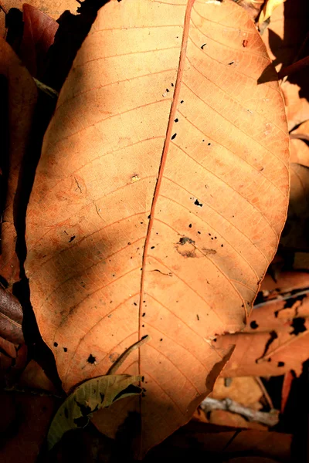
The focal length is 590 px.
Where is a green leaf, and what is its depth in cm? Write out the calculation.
Position in the image: (89, 403)
Endpoints: (47, 435), (139, 376)
Span in pixels = √((139 - 47)² + (435 - 376)²) = 109 px
Physical span ≈ 5.4 cm
Distance = focal length × physical span / span in pixels = 590 × 5.4 / 109 = 29.2 cm
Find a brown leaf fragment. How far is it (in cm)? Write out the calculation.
Position in the image: (36, 39)
Endpoints: (35, 76), (37, 8)
Span in pixels = √((37 - 35)² + (76 - 8)²) = 68 px
Physical span ≈ 3.5 cm
Distance = focal length × physical span / span in pixels = 590 × 3.5 / 68 = 30.4 cm
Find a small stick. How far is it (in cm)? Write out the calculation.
Position in the image: (240, 410)
Endpoints: (202, 401), (278, 420)
Span in pixels = √((278 - 202)² + (420 - 401)²) = 78 px
Physical span ≈ 4.8 cm
Distance = focal length × physical span / span in pixels = 590 × 4.8 / 78 = 36.3 cm
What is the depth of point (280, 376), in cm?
37.1
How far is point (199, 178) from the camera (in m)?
0.278
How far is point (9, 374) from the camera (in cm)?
32.6
